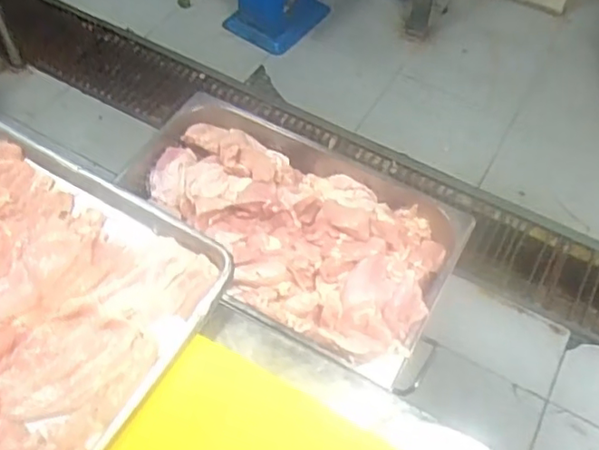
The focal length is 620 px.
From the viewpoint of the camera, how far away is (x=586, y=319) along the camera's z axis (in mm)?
1734

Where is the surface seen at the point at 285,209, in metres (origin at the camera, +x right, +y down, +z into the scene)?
(-0.021, -0.025, 0.981)

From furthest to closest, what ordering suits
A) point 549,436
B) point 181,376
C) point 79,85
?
point 79,85
point 549,436
point 181,376

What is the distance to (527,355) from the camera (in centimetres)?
149.4

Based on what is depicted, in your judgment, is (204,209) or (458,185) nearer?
(204,209)

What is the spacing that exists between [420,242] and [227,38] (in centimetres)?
147.7

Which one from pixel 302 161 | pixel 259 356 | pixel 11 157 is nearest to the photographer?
pixel 259 356

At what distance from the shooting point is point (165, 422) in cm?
52.1

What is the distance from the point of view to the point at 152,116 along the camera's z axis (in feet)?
6.508

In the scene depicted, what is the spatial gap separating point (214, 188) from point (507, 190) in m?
1.122

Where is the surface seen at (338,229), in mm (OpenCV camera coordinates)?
(59, 6, 948)

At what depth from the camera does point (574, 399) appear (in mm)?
1435

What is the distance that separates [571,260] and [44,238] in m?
1.442

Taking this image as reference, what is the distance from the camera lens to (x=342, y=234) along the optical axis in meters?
0.941

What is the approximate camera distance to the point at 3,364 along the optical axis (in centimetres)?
58.6

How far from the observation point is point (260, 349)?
2.021 feet

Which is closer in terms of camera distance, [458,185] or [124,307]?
[124,307]

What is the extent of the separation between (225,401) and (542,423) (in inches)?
43.01

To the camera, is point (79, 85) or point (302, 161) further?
point (79, 85)

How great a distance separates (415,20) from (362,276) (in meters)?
1.565

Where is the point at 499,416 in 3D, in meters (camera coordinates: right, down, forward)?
(0.450, 0.431, 1.400)

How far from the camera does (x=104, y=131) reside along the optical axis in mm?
1918

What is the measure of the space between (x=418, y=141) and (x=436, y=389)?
0.730m
